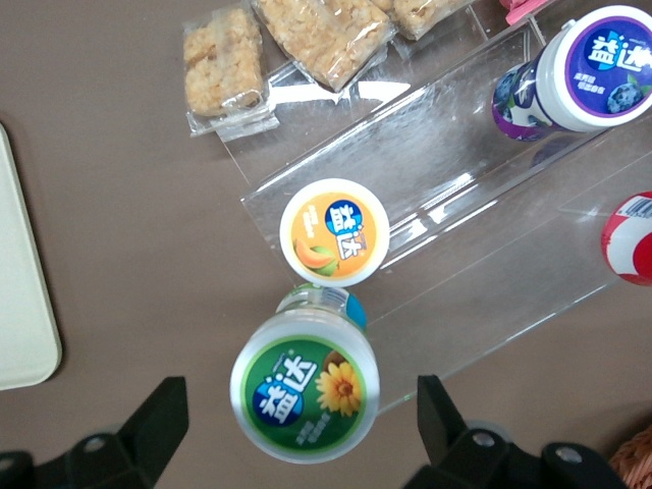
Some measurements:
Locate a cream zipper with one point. Not visible.
Give the pixel coordinates of the green gum. x=305, y=396
